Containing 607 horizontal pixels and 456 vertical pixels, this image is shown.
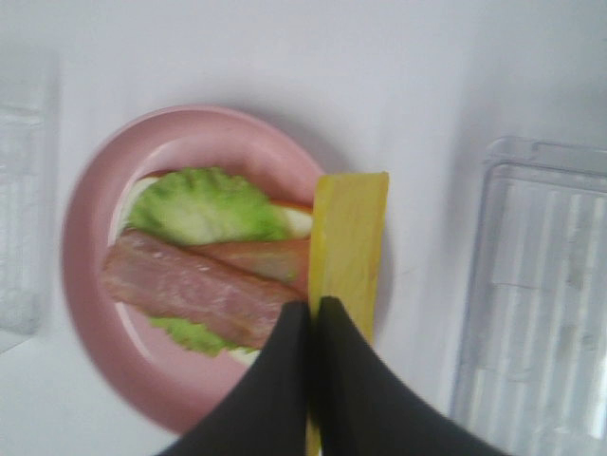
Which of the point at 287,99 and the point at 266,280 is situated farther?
the point at 287,99

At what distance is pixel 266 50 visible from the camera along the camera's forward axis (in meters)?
0.298

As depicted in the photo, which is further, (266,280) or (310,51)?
(310,51)

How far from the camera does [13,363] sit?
0.376m

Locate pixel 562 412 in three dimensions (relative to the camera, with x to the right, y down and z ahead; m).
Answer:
(0.142, 0.111, 0.263)

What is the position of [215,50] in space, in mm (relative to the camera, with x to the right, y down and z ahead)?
(-57, -103, 308)

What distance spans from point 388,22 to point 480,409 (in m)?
0.229

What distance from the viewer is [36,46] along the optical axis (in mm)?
347

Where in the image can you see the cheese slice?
[350, 229]

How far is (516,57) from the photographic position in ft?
0.851

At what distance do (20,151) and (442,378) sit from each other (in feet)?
1.099

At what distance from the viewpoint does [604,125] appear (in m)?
0.250

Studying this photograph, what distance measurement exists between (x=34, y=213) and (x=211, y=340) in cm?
17.7

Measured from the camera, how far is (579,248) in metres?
0.256

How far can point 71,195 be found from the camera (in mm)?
311

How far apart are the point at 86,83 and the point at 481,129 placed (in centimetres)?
26.6

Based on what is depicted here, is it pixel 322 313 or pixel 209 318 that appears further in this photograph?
pixel 209 318

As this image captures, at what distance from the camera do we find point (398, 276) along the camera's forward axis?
28.4 centimetres
